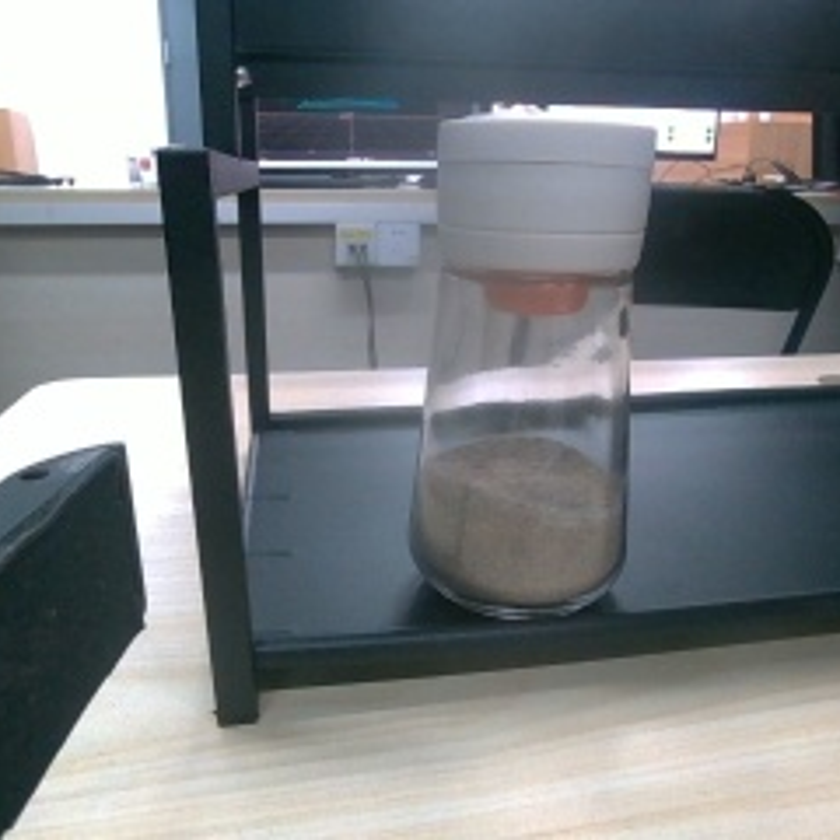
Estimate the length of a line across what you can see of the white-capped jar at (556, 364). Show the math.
Real size ~ 6.2 cm
Edges: (433, 356), (629, 370)
Apparent size = sqrt((629 - 433)**2 + (370 - 356)**2) = 196 px
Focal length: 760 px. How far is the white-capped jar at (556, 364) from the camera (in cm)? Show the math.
Depth = focal length * real size / apparent size = 760 * 6.2 / 196 = 24.0 cm
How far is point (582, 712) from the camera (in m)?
0.237
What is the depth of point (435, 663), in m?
0.257
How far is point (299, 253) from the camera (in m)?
1.621
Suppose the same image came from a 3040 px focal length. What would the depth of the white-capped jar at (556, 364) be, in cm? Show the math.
Depth = focal length * real size / apparent size = 3040 * 6.2 / 196 = 96.2 cm
